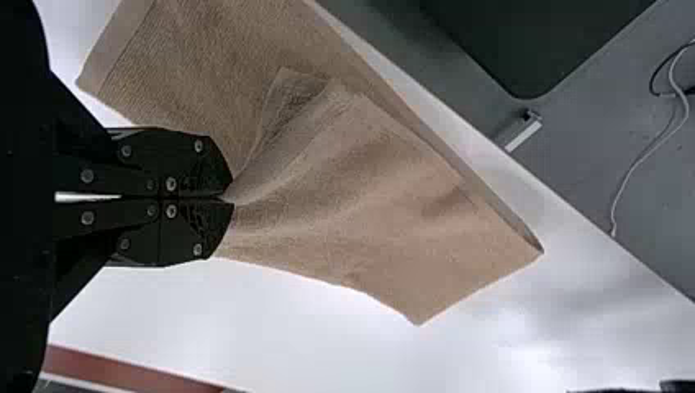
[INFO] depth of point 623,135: 123.8 centimetres
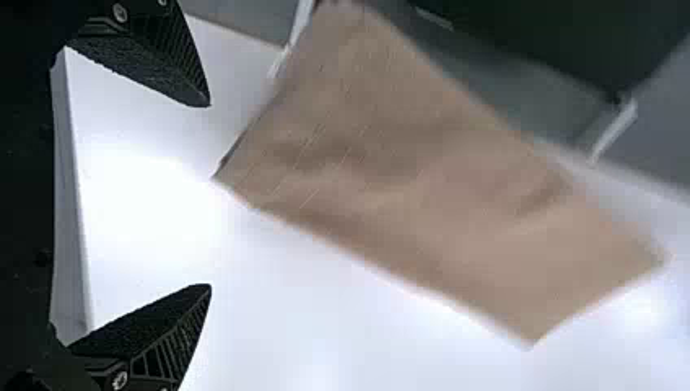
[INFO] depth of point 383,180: 28.8 centimetres
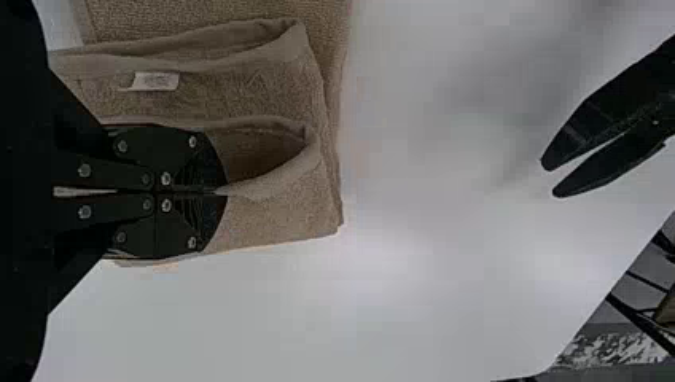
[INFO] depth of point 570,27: 31.6 centimetres
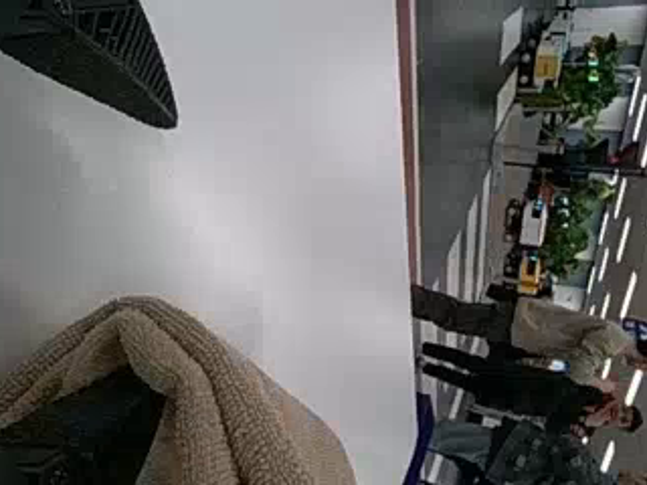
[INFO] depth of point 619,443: 646.7 centimetres
